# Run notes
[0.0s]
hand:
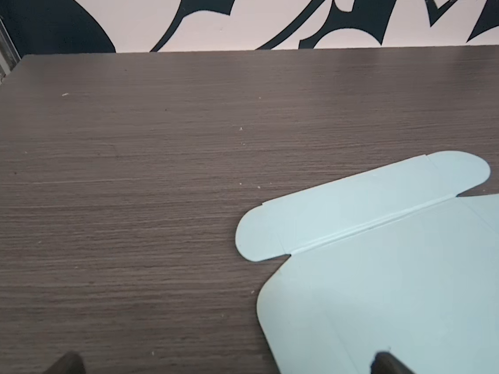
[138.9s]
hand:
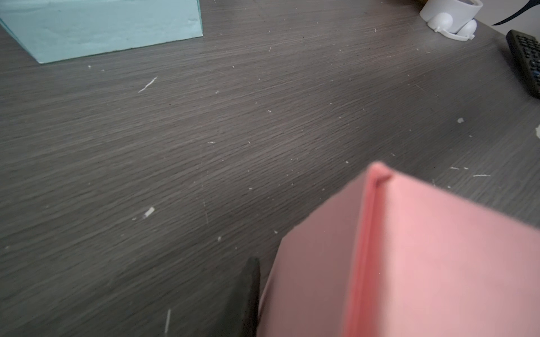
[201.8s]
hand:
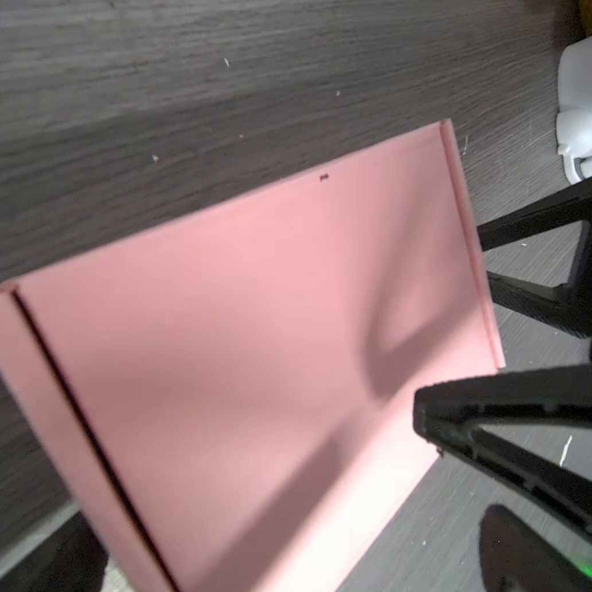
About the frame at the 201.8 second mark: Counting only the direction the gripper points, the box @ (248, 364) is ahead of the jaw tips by 15 mm.
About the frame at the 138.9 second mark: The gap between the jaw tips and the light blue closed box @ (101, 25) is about 243 mm.
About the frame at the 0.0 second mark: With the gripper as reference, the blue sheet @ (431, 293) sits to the right.
